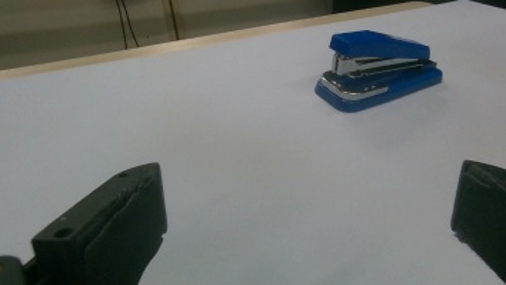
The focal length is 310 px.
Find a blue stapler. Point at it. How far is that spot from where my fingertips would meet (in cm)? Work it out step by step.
Where the fingertips would meet: pixel (304, 175), depth: about 11.4 cm
Blue stapler: pixel (383, 68), depth: about 29.4 cm
Ahead = object depth - fingertip depth = 29.4 - 11.4 = 18.0 cm
Right of the fingertips: about 9.1 cm
Down from the fingertips: about -9.0 cm
Straight-line distance = sqrt(ahead^2 + right^2 + down^2) = sqrt(18.0^2 + 9.1^2 + (-9.0)^2) = 22.1 cm
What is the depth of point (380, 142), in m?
0.246
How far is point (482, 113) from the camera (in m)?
0.280
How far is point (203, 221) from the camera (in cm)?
18.7
